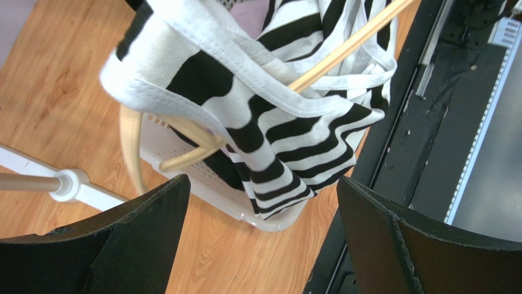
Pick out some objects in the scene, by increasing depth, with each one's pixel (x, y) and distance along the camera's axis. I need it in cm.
1. white plastic laundry basket: [159, 143]; 39.3 cm
2. white metal rack: [68, 185]; 44.8 cm

